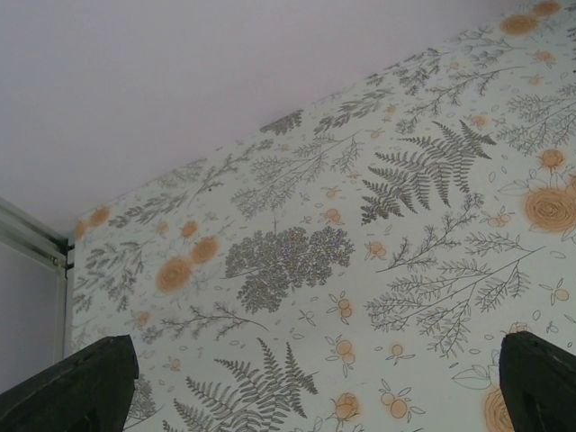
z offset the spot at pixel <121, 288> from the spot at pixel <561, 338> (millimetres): 158
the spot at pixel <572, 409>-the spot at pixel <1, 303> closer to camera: spot at pixel <572, 409>
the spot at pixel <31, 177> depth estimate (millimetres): 455
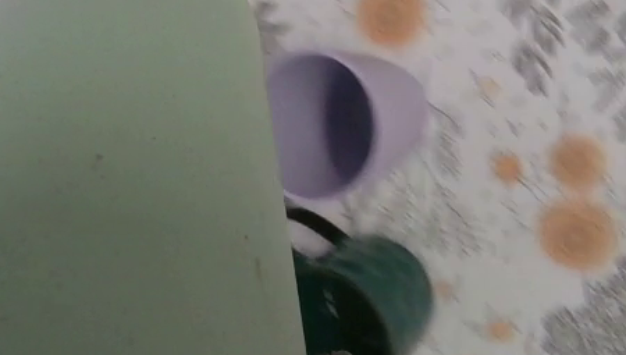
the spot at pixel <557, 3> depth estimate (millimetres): 332
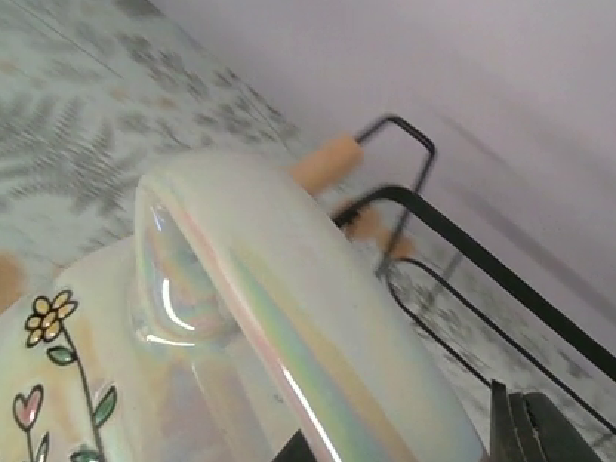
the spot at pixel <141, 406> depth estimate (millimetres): 114
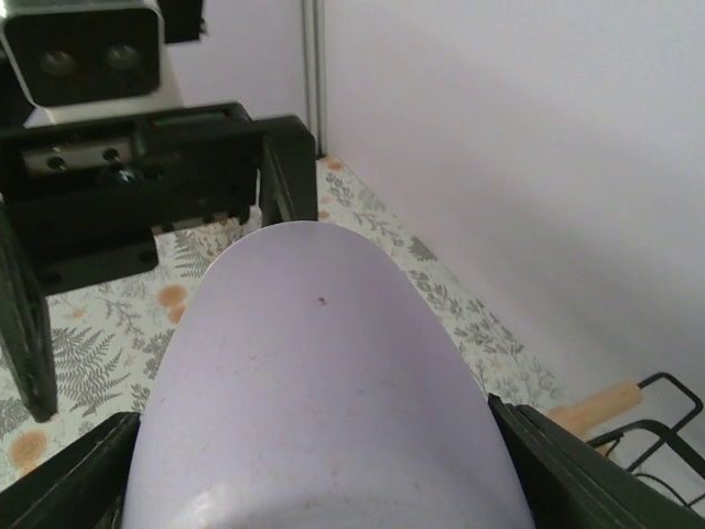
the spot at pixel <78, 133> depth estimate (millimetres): 170
